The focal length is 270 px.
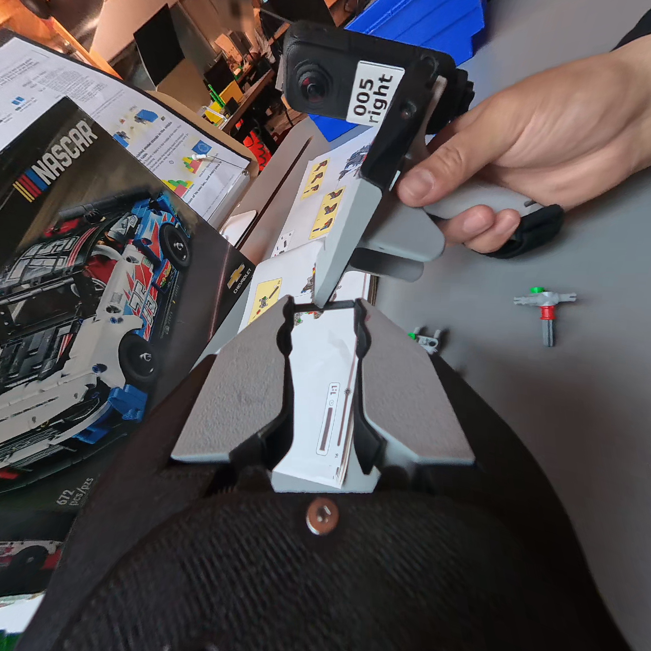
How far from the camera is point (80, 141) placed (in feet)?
0.908

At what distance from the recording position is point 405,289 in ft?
0.798

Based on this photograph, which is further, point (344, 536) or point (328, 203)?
point (328, 203)

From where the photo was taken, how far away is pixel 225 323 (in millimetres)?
403

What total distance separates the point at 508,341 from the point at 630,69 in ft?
0.454

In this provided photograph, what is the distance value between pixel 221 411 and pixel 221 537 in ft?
0.104

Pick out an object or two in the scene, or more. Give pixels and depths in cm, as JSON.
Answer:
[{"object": "grey table", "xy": [528, 422], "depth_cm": 14.7}, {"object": "open instruction booklet", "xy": [317, 387], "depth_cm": 23.8}, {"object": "thin dark rod", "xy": [338, 304], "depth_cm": 14.2}]

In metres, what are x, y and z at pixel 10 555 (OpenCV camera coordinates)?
(-0.313, 0.228, 0.271)

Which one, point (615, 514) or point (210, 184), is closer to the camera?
point (615, 514)

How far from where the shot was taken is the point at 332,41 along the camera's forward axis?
0.165 meters

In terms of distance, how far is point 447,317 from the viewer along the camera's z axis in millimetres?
206

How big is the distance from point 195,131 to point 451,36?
43.9cm

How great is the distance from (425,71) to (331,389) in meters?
0.208

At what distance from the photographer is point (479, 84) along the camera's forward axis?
1.145ft

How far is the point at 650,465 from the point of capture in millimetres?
117

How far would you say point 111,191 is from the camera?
0.989 feet

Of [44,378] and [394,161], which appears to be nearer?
[394,161]

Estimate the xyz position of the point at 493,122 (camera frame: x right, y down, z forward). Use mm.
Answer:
(83, -100, 135)
